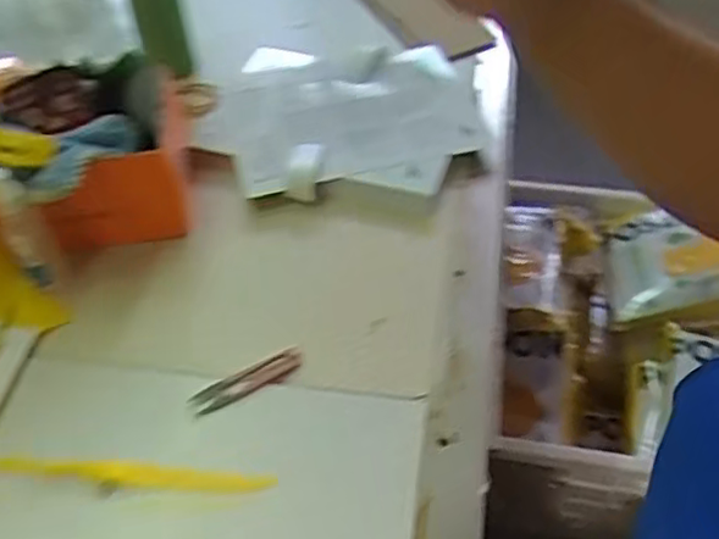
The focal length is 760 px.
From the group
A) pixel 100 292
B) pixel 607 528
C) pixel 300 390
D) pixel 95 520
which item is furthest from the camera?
pixel 607 528

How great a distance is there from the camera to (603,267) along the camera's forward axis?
1600 mm

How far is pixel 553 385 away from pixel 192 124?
70.4cm

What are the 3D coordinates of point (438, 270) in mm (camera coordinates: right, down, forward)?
(82, 1, 786)

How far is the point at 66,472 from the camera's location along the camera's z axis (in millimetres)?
622

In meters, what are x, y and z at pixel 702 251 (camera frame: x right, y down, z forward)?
(0.630, -0.033, 1.404)

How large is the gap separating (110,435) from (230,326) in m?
0.142

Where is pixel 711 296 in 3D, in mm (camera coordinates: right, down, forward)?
(643, 50, 1398)

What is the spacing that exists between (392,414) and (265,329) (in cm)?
14.4

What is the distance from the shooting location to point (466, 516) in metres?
0.598

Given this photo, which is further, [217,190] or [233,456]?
[217,190]

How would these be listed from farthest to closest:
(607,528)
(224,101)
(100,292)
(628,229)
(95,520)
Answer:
1. (628,229)
2. (607,528)
3. (224,101)
4. (100,292)
5. (95,520)

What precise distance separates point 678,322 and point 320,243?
2.812 feet

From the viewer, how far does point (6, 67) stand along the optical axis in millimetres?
823

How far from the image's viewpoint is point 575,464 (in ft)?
3.944

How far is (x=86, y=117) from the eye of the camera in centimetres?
83.1

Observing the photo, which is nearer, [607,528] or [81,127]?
[81,127]

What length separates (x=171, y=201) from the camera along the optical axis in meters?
0.820

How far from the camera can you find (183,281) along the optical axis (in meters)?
0.750

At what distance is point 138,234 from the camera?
840mm

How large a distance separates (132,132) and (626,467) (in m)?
0.874

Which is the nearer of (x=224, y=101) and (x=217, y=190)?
(x=217, y=190)

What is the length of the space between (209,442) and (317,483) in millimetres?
98
